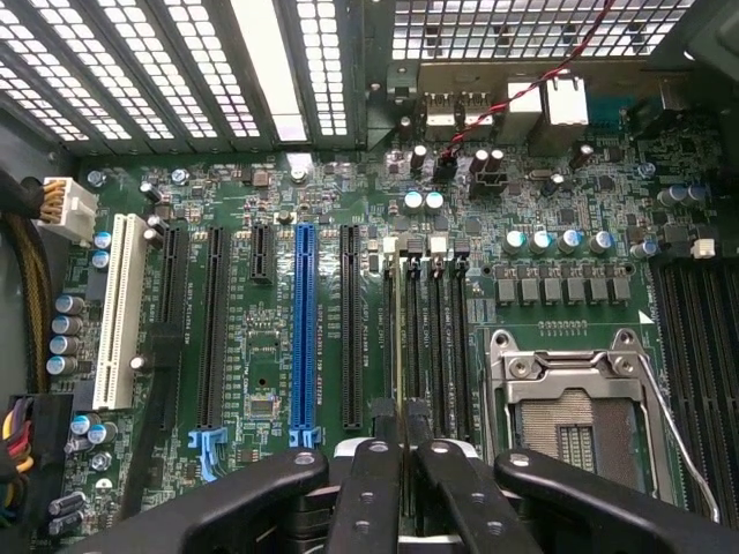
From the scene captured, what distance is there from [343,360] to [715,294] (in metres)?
0.173

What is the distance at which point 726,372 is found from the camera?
19.9 centimetres

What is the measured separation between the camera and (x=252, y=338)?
8.17 inches

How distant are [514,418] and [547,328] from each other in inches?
1.71

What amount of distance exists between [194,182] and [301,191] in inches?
2.13

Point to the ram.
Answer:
[401,347]

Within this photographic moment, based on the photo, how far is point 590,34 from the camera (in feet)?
0.514

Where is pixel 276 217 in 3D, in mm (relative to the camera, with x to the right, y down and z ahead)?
(-44, -32, 220)

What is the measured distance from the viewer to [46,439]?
181 mm

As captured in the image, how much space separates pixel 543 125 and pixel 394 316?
0.362 feet

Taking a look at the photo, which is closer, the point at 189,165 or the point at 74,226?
the point at 74,226

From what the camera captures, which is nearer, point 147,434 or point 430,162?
point 147,434

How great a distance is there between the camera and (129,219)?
20.5 cm

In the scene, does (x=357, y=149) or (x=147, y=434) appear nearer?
(x=147, y=434)

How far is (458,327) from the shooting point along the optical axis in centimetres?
20.6

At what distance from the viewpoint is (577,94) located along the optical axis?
0.659 ft

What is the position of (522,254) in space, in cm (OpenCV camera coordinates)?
(7.3, -1.3, 21.5)

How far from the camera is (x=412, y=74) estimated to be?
20.3 centimetres
